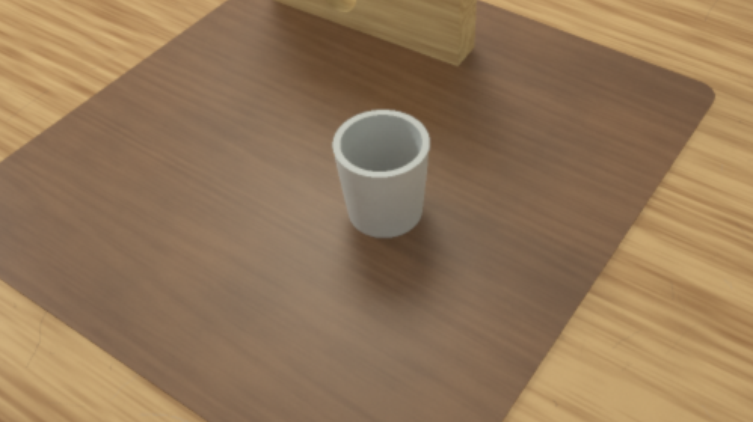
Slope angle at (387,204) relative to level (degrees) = 85
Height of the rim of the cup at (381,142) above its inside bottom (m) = 0.050
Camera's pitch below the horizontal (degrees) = 48
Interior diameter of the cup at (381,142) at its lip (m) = 0.046
